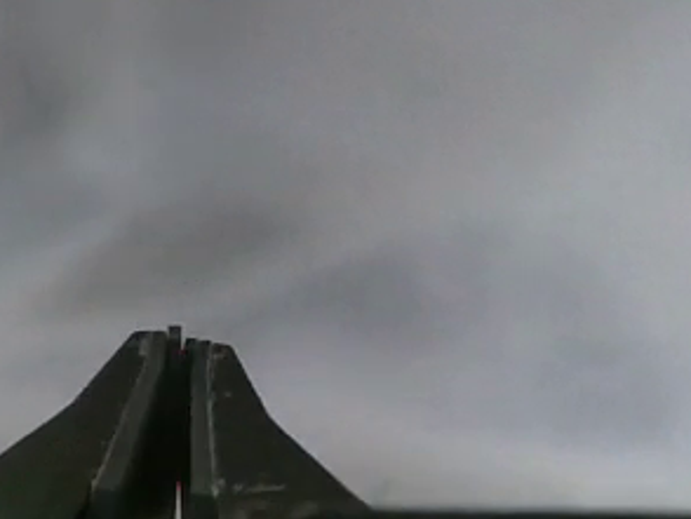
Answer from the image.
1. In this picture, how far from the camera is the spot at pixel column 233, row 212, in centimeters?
19.7
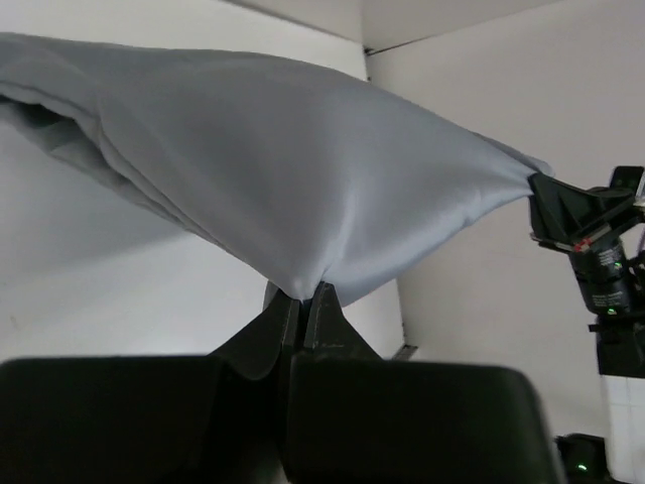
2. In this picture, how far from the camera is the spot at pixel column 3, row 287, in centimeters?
31.2
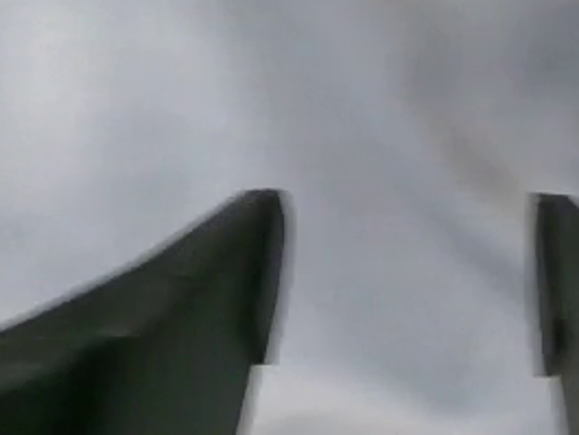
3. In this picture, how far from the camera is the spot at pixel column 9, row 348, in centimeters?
8.9
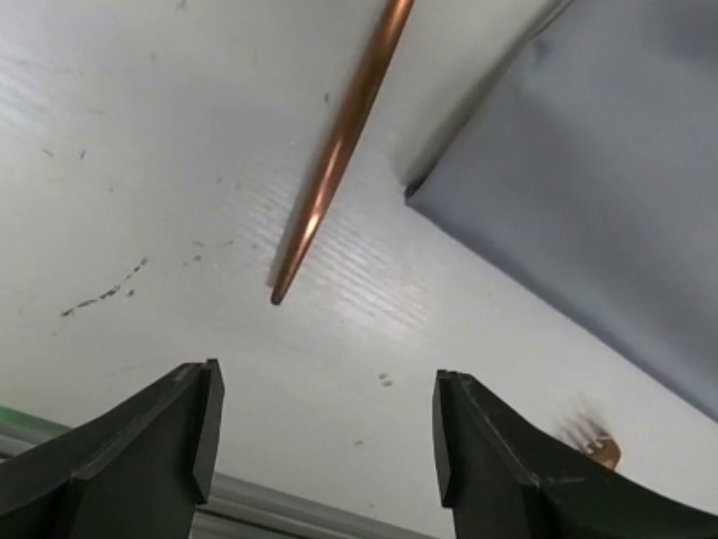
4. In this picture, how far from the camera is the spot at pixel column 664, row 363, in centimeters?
31.9
